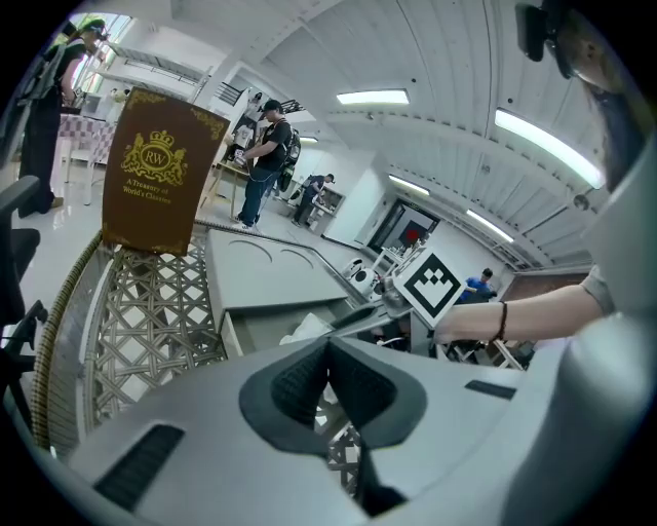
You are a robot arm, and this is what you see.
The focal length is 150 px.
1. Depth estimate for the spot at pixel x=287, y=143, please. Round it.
148 centimetres.
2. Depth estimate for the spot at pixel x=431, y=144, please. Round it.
207 centimetres.
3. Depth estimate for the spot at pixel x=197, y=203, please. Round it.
18 centimetres.
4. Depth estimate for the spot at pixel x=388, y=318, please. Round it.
16 centimetres.
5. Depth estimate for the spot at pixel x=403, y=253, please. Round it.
296 centimetres.
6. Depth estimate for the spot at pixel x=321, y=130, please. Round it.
370 centimetres.
